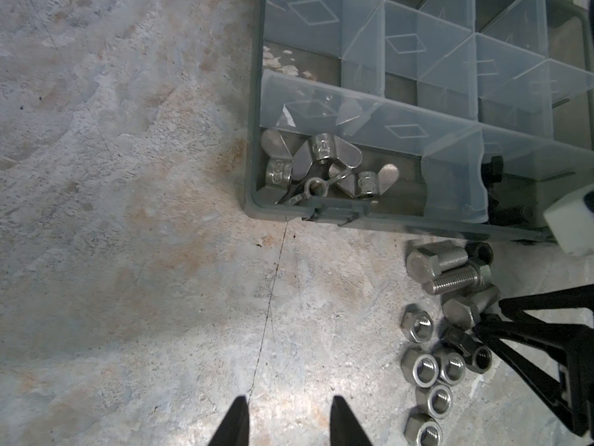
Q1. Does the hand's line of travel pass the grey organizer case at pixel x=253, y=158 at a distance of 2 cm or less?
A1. No

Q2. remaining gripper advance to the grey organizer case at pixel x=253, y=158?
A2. 9.8 cm

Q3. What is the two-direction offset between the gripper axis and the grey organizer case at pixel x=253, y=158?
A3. 1.7 cm to the left, 5.6 cm up

